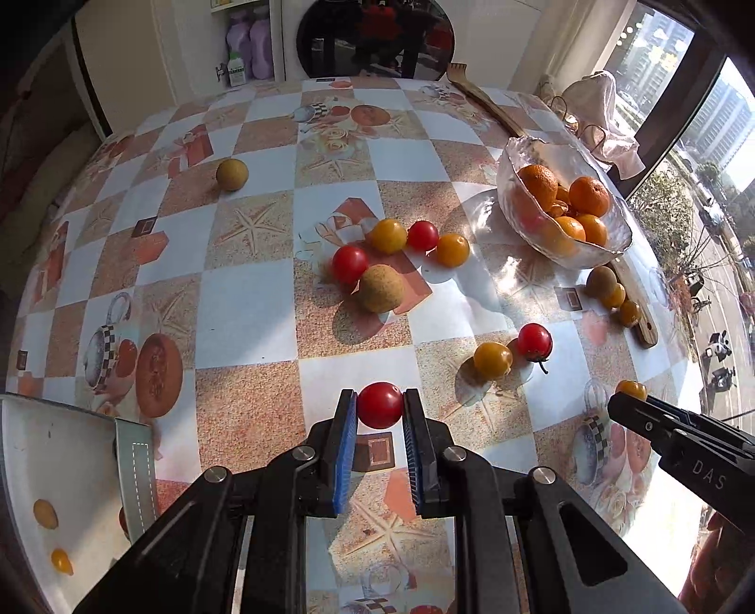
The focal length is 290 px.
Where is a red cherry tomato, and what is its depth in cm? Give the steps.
Position in the image: (381, 404)
Endpoints: (380, 381), (380, 430)
Size in the image = 430 − 381 = 49 px
Real size ≈ 2.0 cm
Distance = focal length × real size / size in the image = 290 × 2.0 / 49 = 11.8 cm
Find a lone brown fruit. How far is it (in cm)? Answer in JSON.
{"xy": [231, 174], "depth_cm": 17.9}
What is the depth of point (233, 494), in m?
0.064
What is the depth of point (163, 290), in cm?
15.9
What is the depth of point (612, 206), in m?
0.184
